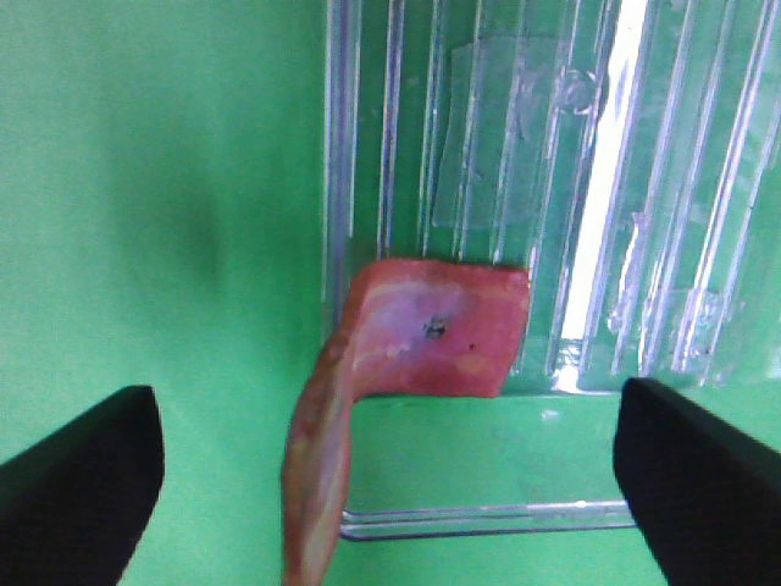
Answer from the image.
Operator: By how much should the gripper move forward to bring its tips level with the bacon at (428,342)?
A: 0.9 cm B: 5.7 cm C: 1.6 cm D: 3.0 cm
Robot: B
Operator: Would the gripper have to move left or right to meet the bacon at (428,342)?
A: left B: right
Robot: B
